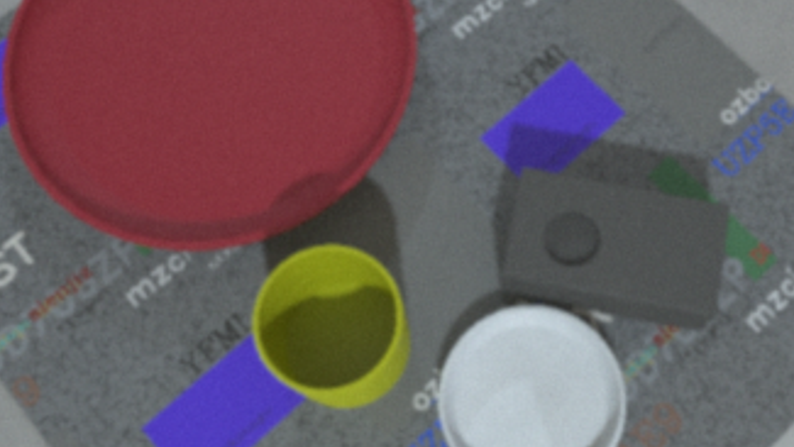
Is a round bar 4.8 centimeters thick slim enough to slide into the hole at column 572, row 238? no
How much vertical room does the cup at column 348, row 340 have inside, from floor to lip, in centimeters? approximately 5.1 centimeters
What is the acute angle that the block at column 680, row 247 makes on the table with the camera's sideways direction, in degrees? approximately 13°
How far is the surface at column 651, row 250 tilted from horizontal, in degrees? approximately 0°
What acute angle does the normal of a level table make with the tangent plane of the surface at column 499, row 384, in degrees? approximately 90°
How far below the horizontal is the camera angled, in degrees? approximately 74°
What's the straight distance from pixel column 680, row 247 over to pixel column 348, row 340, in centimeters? approximately 13.6 centimeters
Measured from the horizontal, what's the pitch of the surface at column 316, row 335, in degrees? approximately 0°
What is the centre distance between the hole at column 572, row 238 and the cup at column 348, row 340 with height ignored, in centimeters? approximately 9.4 centimeters
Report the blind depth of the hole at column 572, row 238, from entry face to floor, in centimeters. approximately 0.4 centimeters
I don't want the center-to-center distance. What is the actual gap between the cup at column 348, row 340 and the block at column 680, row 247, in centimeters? approximately 3.8 centimeters
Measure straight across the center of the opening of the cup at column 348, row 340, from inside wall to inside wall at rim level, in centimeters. approximately 4.9 centimeters
